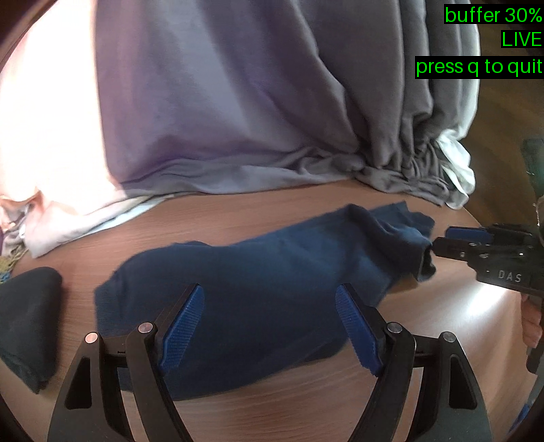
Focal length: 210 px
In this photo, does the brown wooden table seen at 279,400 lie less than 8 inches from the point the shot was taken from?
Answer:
yes
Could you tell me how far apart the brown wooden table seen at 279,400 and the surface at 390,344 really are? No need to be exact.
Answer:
about 5 inches
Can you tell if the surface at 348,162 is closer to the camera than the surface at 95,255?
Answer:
no
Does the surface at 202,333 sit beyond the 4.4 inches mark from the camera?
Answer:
yes
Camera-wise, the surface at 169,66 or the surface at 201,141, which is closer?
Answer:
the surface at 169,66
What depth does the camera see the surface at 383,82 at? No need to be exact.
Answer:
about 9 inches
